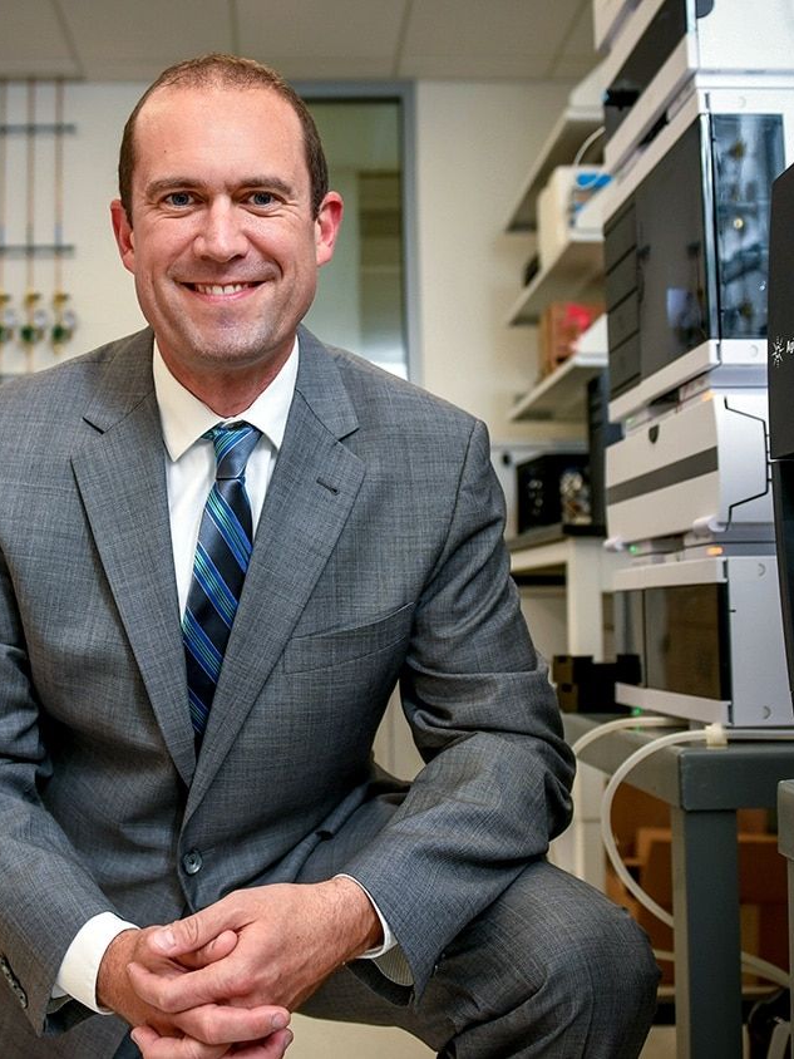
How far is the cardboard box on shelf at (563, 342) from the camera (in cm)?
356.4
